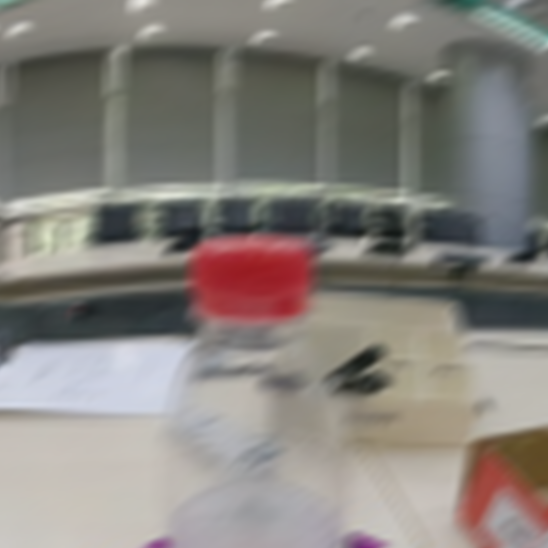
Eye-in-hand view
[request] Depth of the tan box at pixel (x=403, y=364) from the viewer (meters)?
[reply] It's roughly 0.440 m from the lens.
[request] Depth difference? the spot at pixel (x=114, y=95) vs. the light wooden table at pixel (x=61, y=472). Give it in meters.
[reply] About 4.139 m further away.
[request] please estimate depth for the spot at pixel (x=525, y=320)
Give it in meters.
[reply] Maybe 2.002 m.
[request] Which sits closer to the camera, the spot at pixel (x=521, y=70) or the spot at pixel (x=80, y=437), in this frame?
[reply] The spot at pixel (x=80, y=437) is nearer the lens.
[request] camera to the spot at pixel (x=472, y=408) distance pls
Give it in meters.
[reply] Maybe 0.381 m.
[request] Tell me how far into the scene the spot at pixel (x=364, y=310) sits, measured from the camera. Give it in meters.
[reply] Depth: 0.528 m.
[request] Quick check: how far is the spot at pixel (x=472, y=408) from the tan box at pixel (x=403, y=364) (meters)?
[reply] Approximately 0.090 m.
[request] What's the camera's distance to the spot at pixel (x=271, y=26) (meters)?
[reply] Around 4.106 m.
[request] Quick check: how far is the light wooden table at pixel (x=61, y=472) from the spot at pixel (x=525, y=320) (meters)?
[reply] approx 2.275 m
